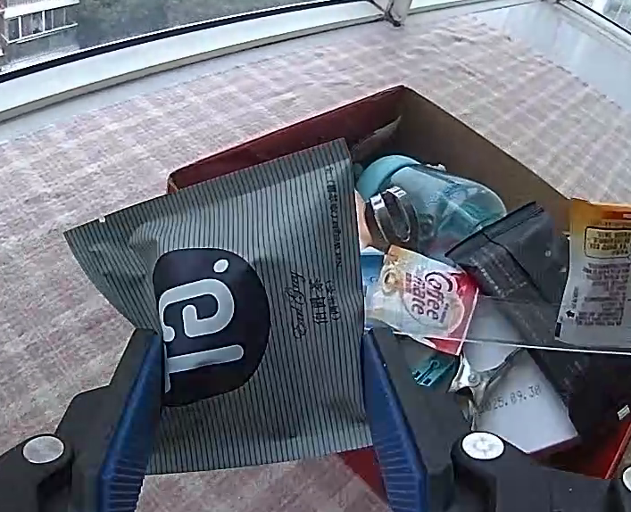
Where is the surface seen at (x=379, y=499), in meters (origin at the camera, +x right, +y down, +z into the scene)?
(0.040, 0.145, 0.303)

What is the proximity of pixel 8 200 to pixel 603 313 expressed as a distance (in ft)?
1.33

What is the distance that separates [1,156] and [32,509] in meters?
0.43

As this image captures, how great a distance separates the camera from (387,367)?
0.10m

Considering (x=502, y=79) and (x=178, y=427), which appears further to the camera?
(x=502, y=79)

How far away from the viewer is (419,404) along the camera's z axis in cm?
9.5

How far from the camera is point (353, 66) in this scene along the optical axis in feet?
2.19

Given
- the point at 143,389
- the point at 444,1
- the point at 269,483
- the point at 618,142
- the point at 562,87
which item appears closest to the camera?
the point at 143,389

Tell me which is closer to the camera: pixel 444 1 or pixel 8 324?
pixel 8 324

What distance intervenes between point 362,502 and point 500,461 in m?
0.25

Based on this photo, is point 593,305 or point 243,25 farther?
point 243,25

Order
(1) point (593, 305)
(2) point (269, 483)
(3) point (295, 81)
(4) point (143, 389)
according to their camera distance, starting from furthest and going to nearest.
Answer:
(3) point (295, 81) → (2) point (269, 483) → (1) point (593, 305) → (4) point (143, 389)

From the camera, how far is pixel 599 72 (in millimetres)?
955

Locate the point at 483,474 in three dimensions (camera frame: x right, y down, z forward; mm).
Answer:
(25, 33, 75)

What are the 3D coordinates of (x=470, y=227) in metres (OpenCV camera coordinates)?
(0.099, -0.017, 0.341)

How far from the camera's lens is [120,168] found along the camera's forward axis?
1.436 feet

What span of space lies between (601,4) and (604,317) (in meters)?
1.39

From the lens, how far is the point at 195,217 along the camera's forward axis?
0.413 feet

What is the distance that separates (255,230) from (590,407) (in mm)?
235

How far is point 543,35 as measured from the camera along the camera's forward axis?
1.02 meters

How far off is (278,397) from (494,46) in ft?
2.94

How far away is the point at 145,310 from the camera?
0.12 meters

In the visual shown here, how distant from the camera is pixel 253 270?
0.400 feet
